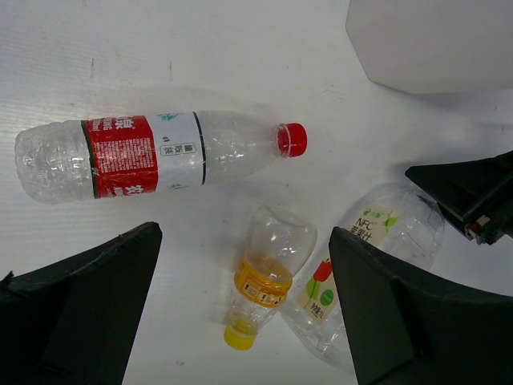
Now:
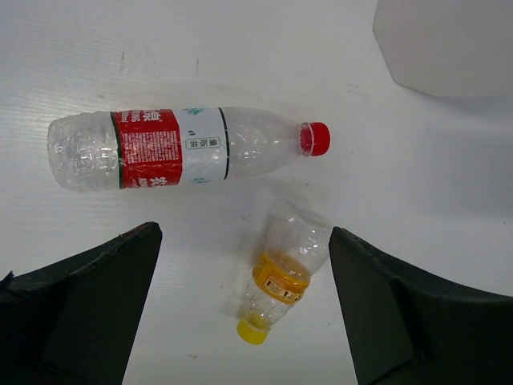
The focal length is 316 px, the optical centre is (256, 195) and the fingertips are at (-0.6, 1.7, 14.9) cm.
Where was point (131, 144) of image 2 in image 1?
[104, 153]
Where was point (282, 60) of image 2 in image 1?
[256, 62]
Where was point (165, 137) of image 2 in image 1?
[138, 145]
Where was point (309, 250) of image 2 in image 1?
[290, 252]
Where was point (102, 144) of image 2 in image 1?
[73, 154]
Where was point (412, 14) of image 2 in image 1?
[383, 13]
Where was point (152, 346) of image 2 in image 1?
[138, 354]
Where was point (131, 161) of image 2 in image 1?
[105, 170]
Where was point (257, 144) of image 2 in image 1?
[234, 148]
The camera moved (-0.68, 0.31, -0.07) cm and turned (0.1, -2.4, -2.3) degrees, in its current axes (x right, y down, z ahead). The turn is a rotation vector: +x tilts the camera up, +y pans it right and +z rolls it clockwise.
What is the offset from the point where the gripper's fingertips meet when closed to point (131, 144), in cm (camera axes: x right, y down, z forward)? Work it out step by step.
Same point in image 1: (104, 153)
Lens distortion: small
With the camera's turn undone = (104, 153) rotated by (-0.1, 2.4, 2.3) degrees = (122, 149)
Disparity in x = 122 − 131 = -9 px, too small to triangulate
Estimated depth ≈ 22.5 cm
Right of the camera = (x − centre x) × depth / focal length = (131 − 256) × 22.5 / 316 = -8.9 cm
Down from the camera = (y − centre y) × depth / focal length = (144 − 195) × 22.5 / 316 = -3.6 cm
Offset = (right, down, depth) − fingertips = (-8.9, -3.6, 22.5) − (-0.6, 1.7, 14.9) = (-8.3, -5.3, 7.6) cm
Between the fingers? no
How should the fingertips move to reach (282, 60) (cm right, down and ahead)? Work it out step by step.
Same point in image 1: (256, 62)
Lens distortion: small
With the camera's turn undone = (256, 62) rotated by (-0.1, 2.4, 2.3) degrees = (275, 63)
Disparity in x = 275 − 282 = -7 px, too small to triangulate
Estimated depth ≈ 30.9 cm
Right of the camera = (x − centre x) × depth / focal length = (282 − 256) × 30.9 / 316 = 2.5 cm
Down from the camera = (y − centre y) × depth / focal length = (60 − 195) × 30.9 / 316 = -13.2 cm
Offset = (right, down, depth) − fingertips = (2.5, -13.2, 30.9) − (-0.6, 1.7, 14.9) = (3.1, -14.9, 16.0) cm
Between the fingers? no
